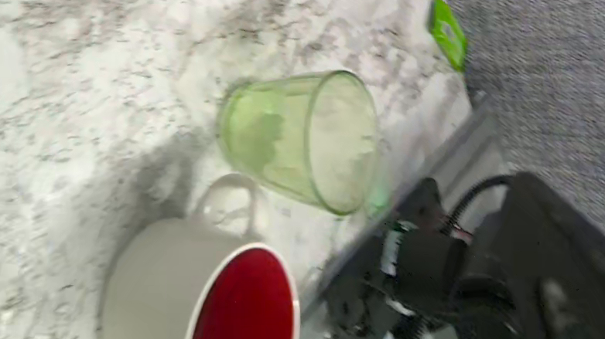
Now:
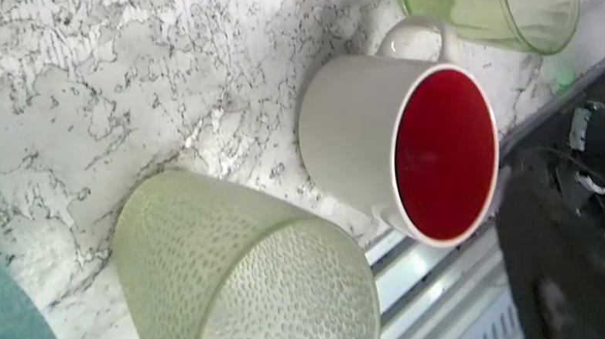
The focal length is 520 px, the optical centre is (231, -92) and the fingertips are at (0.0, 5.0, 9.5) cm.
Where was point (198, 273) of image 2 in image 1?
out of view
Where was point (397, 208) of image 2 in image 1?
out of view
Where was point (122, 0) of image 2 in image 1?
out of view
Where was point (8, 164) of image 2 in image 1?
out of view
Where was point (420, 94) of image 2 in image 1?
[222, 279]
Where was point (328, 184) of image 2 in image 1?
out of view
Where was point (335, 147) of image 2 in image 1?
[136, 337]
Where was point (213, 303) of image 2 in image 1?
out of view
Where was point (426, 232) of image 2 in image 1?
out of view
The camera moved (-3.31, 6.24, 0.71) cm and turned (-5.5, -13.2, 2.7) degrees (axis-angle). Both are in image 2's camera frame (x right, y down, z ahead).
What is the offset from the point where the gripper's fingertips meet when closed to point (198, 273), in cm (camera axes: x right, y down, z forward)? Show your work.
Match in image 1: out of view, so can't triangulate
Depth ≈ 17.5 cm
Right of the camera ≈ -1.1 cm
Down from the camera ≈ 11.5 cm
From the fingertips = (right, down, depth) - fingertips = (-1.1, 11.5, 17.5) - (0.0, 5.0, 9.5) = (-1.1, 6.5, 8.0) cm
Would the fingertips close on that exact spot? no
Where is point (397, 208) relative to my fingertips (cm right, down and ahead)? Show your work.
Match in image 1: out of view, so can't triangulate
Depth ≈ 24.9 cm
Right of the camera ≈ 7.9 cm
Down from the camera ≈ 13.5 cm
From the fingertips = (right, down, depth) - fingertips = (7.9, 13.5, 24.9) - (0.0, 5.0, 9.5) = (7.9, 8.5, 15.4) cm
Would the fingertips close on that exact spot? no
